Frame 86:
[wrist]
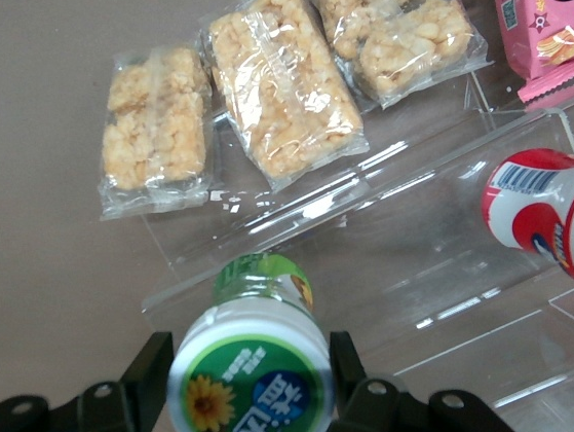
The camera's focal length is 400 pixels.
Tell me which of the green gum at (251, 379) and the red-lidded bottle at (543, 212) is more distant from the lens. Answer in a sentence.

The more distant is the red-lidded bottle.

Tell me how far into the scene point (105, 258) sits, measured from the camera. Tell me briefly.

11.6 in.

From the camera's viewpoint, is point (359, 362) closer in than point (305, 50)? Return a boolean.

True

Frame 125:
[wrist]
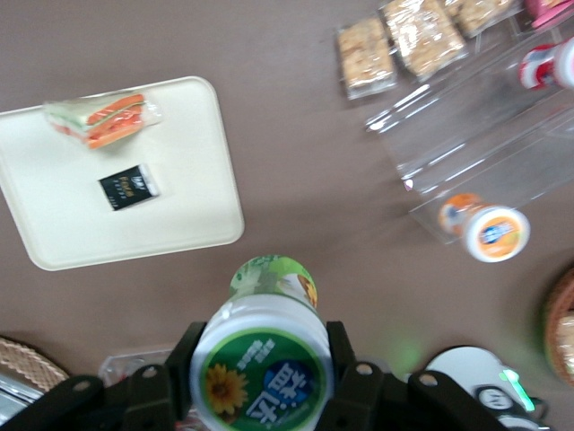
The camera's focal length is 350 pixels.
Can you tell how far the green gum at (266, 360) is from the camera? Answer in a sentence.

That's 4.8 in.

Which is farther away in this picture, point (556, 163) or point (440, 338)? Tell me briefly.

Point (440, 338), by depth.

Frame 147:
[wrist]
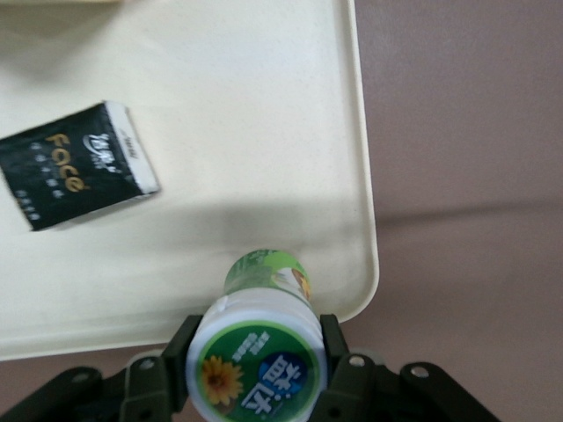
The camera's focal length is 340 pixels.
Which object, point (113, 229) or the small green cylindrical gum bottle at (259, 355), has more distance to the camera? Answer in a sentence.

It would be point (113, 229).

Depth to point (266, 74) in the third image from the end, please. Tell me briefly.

Close to 9.3 in.

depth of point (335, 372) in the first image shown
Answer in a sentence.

It's about 5.1 in away.

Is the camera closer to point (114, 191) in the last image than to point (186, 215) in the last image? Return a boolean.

True

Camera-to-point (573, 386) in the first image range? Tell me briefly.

About 6.4 in.

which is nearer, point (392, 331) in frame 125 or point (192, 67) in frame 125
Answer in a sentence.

That's point (192, 67) in frame 125.

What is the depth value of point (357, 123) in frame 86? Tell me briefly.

8.8 in or so.

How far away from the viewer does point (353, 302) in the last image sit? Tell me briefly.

8.8 in.

